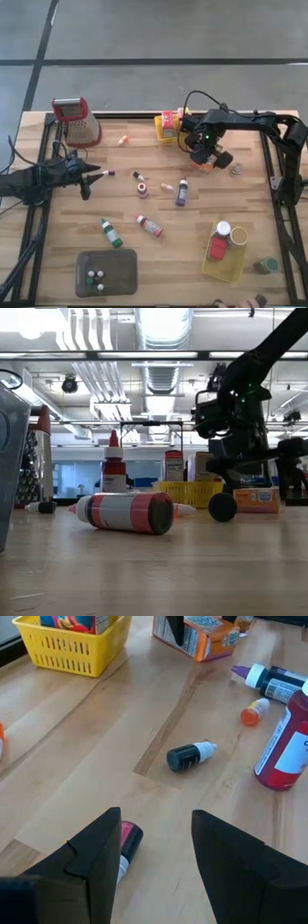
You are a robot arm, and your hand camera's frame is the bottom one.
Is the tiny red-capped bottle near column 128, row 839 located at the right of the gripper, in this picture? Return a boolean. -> false
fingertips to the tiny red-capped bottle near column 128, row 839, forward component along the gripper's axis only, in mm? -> 61 mm
